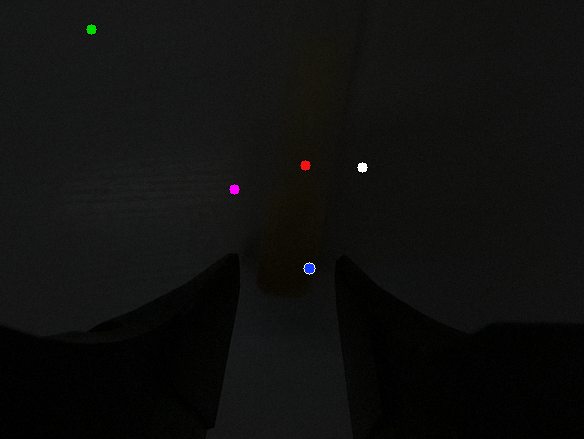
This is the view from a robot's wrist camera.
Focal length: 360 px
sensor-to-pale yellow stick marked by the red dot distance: 141 millimeters.
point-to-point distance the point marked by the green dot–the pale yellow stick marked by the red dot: 96 millimeters.
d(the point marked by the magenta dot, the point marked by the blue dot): 45 millimeters.
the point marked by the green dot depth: 135 millimeters.
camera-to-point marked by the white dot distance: 146 millimeters.
